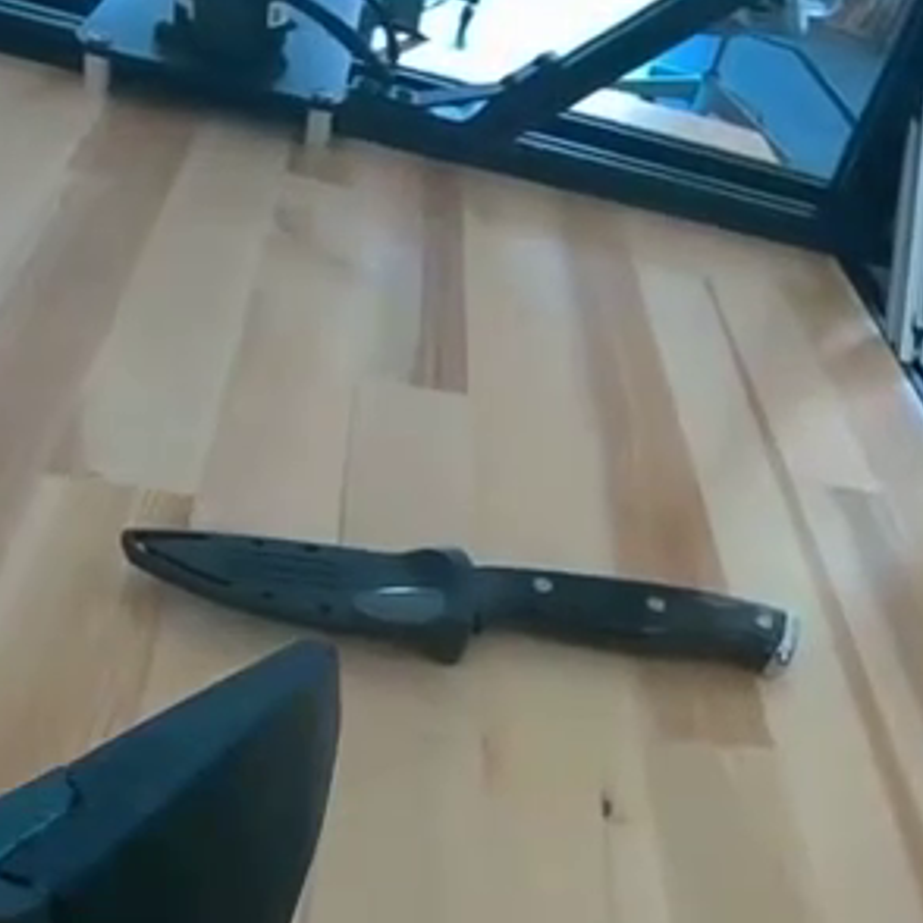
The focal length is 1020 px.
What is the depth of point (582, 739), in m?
0.285
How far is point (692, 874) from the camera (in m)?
0.263
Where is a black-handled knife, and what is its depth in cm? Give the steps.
Pixel: (419, 598)
Opposite edges: (176, 585), (796, 631)
Apparent size = sqrt((796 - 176)^2 + (631 - 585)^2) = 622 px
Real size: about 18.6 cm
Depth = focal length * real size / apparent size = 1020 * 18.6 / 622 = 30.5 cm
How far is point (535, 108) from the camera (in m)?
0.539
